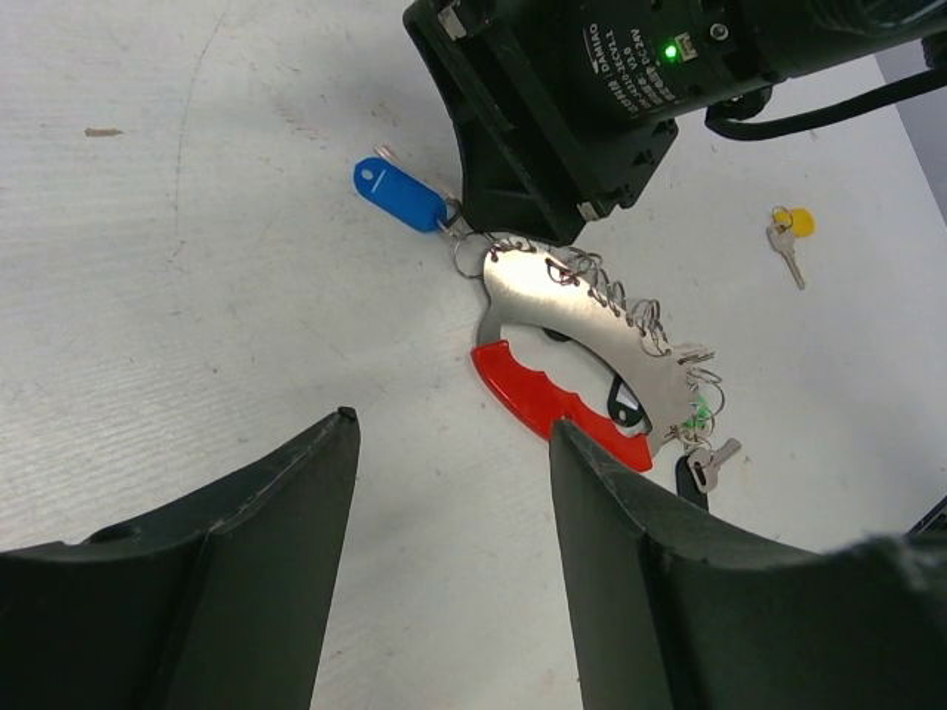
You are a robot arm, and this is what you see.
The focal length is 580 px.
### Poking the blue tag seen at (382, 184) so it drifts toward the yellow-capped key seen at (801, 221): right or left side, as the camera sees it?
Left

### Leaving out the nearer of the yellow-capped key seen at (801, 221) and the blue tag seen at (382, 184) to the camera, is the yellow-capped key seen at (801, 221) the one left?
Yes

### If x runs from the photo's left edge rightward, is the blue tag seen at (382, 184)'s x minus the yellow-capped key seen at (801, 221)'s x negative?
Yes

### Switching sharp focus from the blue tag seen at (382, 184) to the yellow-capped key seen at (801, 221), should the focus distance move nearer or farther?
Farther

